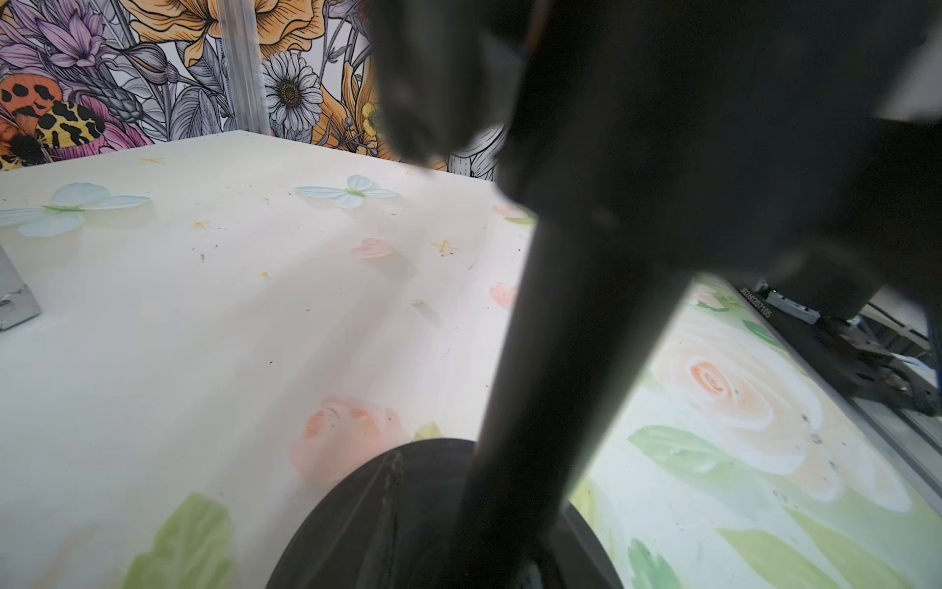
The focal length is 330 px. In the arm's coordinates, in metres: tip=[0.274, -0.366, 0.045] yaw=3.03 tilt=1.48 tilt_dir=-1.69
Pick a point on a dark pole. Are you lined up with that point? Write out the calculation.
Dark pole: pixel (531, 444)
Spot straight below the gripper: (440, 548)
Offset right in the image: about 0.002 m
Offset up in the image: about -0.025 m (measured parallel to the ground, though from here the point appears above the landing spot)
Image right, in the arm's axes = (cos(yaw), sin(yaw)) = (cos(3.03), sin(3.03)) = (-0.994, 0.111)
Image up, in the arm's axes = (-sin(yaw), cos(yaw)) = (-0.111, -0.994)
Move = offset right * image right + offset up * image up = 0.002 * (-0.994, 0.111) + (-0.025) * (-0.111, -0.994) = (0.001, 0.025) m
New position = tip + move = (0.274, -0.366) + (0.001, 0.025) = (0.275, -0.341) m
Distance to move = sqrt(0.001^2 + 0.025^2) = 0.025 m
Lined up (within 0.02 m)? 0.025 >= 0.02, so no
